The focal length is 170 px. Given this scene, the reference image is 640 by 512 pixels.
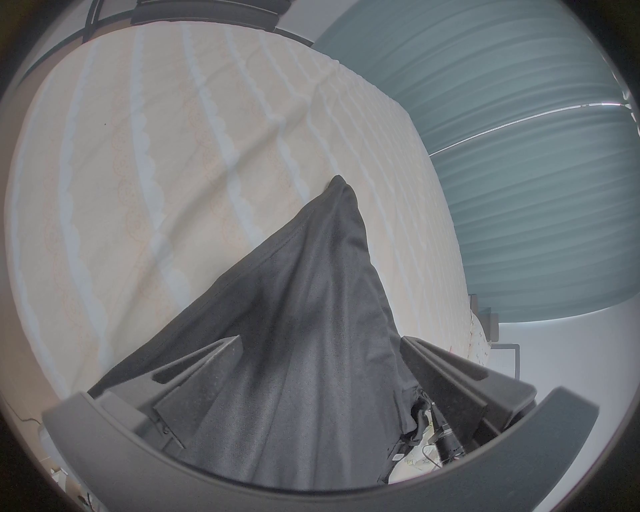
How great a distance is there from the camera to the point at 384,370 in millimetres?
228

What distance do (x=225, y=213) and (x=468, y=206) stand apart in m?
1.583

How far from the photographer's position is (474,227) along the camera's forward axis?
42.69 inches

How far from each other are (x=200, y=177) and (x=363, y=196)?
22.8cm

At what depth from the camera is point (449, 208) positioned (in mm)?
1168

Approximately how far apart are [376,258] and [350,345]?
134 millimetres

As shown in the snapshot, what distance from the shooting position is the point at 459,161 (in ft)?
3.140

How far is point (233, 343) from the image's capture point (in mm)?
83

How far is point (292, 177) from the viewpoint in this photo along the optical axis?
0.604 feet

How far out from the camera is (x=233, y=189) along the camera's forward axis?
14.1 centimetres

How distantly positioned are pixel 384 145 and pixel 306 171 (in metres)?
0.314

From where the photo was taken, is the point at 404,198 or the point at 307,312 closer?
the point at 307,312

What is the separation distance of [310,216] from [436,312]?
0.479 m

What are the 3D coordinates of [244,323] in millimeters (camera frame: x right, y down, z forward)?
(-61, 55, 128)

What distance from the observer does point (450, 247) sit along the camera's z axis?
2.381 ft

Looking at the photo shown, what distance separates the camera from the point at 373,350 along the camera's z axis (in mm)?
219

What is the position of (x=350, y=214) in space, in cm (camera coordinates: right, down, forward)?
(4.1, -5.4, 22.0)

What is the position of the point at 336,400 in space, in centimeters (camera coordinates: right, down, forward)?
(2.1, 17.3, 16.9)

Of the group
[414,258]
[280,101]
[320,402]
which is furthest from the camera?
[414,258]

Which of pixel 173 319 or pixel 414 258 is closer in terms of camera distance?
pixel 173 319

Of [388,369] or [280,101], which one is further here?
[388,369]

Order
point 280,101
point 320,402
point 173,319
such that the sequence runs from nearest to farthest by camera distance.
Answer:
point 173,319 < point 320,402 < point 280,101

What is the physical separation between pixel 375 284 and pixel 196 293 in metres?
0.211
